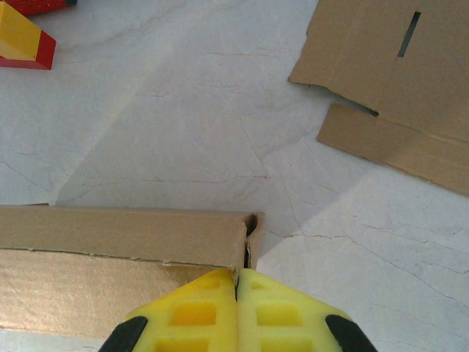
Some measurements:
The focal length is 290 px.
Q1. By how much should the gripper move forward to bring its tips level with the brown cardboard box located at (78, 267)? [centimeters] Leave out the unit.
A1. 0.9

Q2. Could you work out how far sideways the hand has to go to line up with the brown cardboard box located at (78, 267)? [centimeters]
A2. 5.6 to the left

